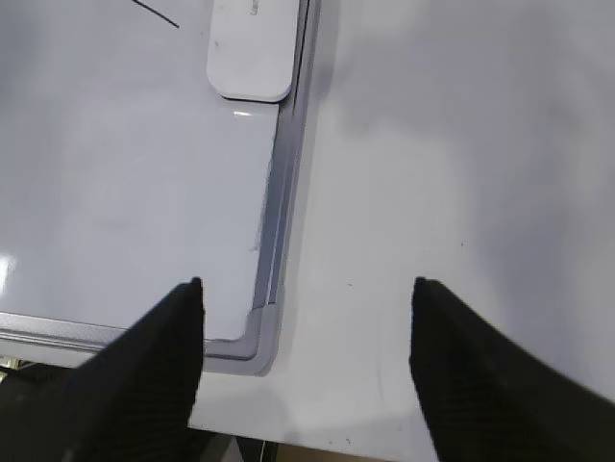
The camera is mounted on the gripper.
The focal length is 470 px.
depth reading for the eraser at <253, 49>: 33.2 centimetres.
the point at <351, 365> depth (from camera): 33.3 centimetres.
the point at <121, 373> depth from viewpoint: 7.8 centimetres.
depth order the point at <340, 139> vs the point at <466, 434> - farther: The point at <340, 139>.
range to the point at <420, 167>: 35.8 centimetres.
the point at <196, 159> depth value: 34.7 centimetres.
